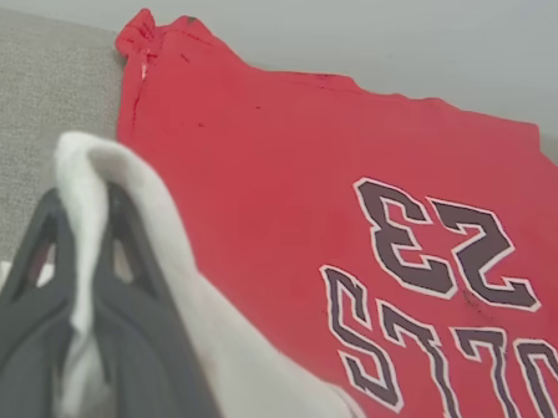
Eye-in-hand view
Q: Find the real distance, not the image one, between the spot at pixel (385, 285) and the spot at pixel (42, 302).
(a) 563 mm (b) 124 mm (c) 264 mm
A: c
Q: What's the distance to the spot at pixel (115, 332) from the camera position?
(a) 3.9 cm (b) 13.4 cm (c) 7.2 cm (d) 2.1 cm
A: c
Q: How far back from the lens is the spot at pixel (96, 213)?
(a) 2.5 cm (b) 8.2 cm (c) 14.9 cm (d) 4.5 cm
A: b
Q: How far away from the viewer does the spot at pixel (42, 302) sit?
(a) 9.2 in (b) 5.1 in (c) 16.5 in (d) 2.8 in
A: d
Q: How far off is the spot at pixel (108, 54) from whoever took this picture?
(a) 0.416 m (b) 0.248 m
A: a
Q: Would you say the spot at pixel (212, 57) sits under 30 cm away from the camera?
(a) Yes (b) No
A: b
